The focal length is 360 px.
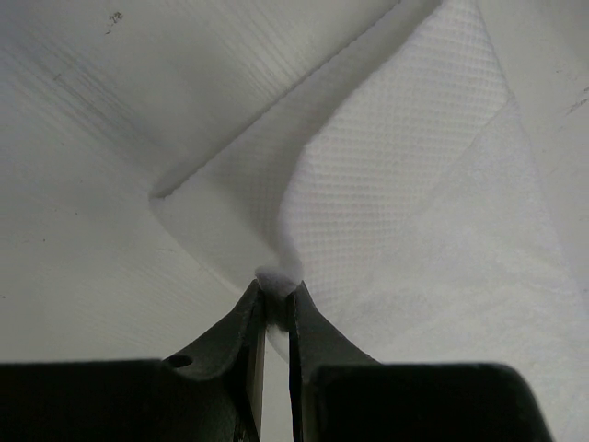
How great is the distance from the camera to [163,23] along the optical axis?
0.152 m

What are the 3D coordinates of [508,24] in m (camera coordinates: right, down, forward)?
(0.117, -0.113, 0.200)

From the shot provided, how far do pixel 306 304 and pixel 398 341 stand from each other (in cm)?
21.0

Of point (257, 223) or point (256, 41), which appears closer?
point (256, 41)

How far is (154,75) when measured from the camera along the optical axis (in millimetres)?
160

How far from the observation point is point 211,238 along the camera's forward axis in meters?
0.205

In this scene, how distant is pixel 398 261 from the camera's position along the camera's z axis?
25.0 cm

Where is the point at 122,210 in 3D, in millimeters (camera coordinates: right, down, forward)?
(-91, -7, 184)

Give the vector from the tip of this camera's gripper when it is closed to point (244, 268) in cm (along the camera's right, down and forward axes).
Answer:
(-2.6, 0.3, 7.1)

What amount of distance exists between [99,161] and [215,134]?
0.184 ft

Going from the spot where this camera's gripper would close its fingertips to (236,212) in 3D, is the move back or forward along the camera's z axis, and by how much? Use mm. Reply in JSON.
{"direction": "forward", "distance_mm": 51}

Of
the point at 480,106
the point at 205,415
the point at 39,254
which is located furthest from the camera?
the point at 480,106

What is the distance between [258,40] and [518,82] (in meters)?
0.165

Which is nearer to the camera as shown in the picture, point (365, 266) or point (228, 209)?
point (228, 209)

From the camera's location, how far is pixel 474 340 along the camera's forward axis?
1.071 ft

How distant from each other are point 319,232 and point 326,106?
2.66 inches

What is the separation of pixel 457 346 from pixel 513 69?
232mm

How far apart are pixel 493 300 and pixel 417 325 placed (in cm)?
7.6

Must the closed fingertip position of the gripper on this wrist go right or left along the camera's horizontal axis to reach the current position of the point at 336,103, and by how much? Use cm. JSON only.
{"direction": "right", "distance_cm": 2.7}

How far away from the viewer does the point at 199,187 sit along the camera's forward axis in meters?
0.190

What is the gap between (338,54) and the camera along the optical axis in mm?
179

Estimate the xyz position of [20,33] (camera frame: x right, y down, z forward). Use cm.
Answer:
(-11.0, -7.5, 14.0)

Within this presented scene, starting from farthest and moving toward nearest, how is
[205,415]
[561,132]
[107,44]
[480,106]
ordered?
[561,132]
[480,106]
[107,44]
[205,415]

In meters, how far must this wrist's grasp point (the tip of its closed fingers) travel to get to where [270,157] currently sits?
0.073

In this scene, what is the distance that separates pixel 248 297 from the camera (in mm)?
118

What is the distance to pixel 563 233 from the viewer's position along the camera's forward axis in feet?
1.004
